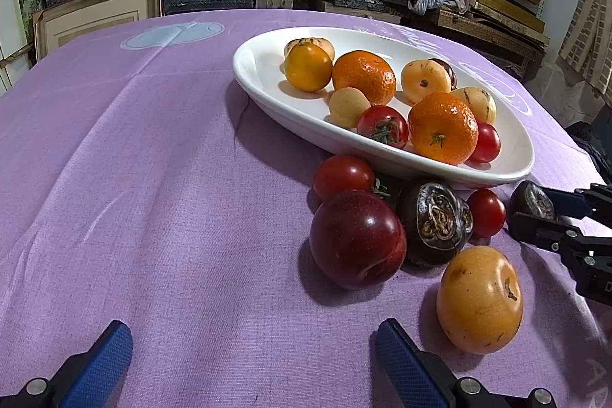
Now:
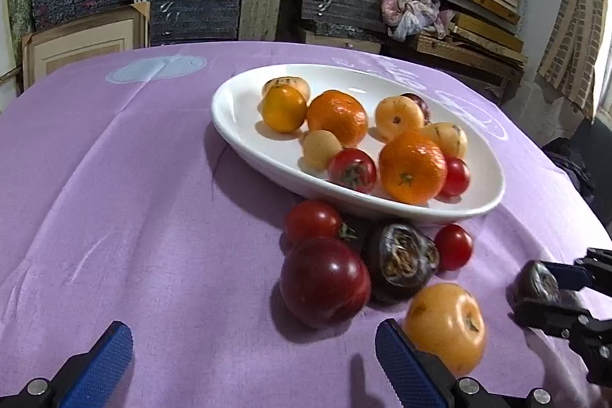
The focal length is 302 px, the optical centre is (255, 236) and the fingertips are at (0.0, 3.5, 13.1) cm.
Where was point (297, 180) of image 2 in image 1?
[326, 133]
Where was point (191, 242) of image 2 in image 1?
[212, 199]
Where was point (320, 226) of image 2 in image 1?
[352, 182]
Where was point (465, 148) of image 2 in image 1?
[494, 115]
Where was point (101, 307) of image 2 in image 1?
[115, 268]
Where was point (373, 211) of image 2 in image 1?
[407, 167]
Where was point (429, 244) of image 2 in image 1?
[464, 207]
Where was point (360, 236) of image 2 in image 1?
[393, 194]
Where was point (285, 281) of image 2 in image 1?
[315, 238]
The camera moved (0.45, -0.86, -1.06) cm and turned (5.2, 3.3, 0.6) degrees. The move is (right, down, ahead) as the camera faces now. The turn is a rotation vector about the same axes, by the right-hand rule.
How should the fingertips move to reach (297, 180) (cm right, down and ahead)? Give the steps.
Match in image 1: (326, 133)
Lens distortion: too large to triangulate
Estimated depth ≈ 15.4 cm
Right of the camera = (x - centre x) × depth / focal length = (297 - 255) × 15.4 / 302 = 2.1 cm
Down from the camera = (y - centre y) × depth / focal length = (180 - 236) × 15.4 / 302 = -2.9 cm
From the fingertips = (right, down, depth) - fingertips = (2.1, -2.9, 15.4) - (0.0, 3.5, 13.1) = (2.1, -6.4, 2.3) cm
Is that point where the fingertips would close? no
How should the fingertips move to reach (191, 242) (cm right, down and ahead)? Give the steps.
Match in image 1: (212, 199)
Lens distortion: small
With the camera's turn undone = (212, 199) rotated by (-5.2, -3.3, -0.6) degrees = (194, 227)
Shift in y = 227 - 242 = -15 px
Pixels from centre = 227 - 236 = -9 px
Depth = (focal length × move down - pixels from centre × move ahead) / shift = (302 × (-0.86) - (-9) × (-1.06)) / (-15) = (-259.72 - 9.54) / (-15) = -269.26 / (-15) = 18.0 cm
Right of the camera = (x - centre x) × depth / focal length = (191 - 255) × 18.0 / 302 = -3.8 cm
Down from the camera = (y - centre y) × depth / focal length = (242 - 236) × 18.0 / 302 = 0.4 cm
From the fingertips = (right, down, depth) - fingertips = (-3.8, 0.4, 18.0) - (0.0, 3.5, 13.1) = (-3.8, -3.1, 4.9) cm
Is that point where the fingertips would close? no
